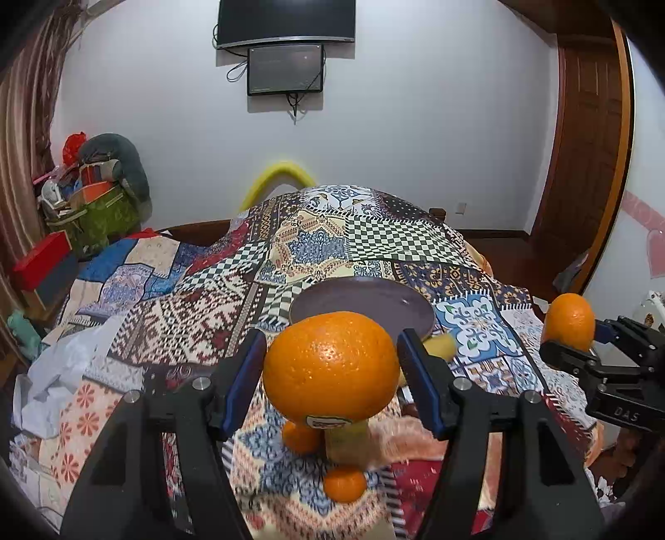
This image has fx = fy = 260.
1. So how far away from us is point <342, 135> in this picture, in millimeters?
Roughly 1311 mm from the viewpoint.
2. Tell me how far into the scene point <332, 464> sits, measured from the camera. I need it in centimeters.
The depth is 16.8 cm.
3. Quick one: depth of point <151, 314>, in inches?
Maybe 12.1 in.
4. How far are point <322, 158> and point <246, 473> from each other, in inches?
I'd say 57.6 in.
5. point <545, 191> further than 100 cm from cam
Yes.
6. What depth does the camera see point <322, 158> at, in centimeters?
That's 137.6 cm.
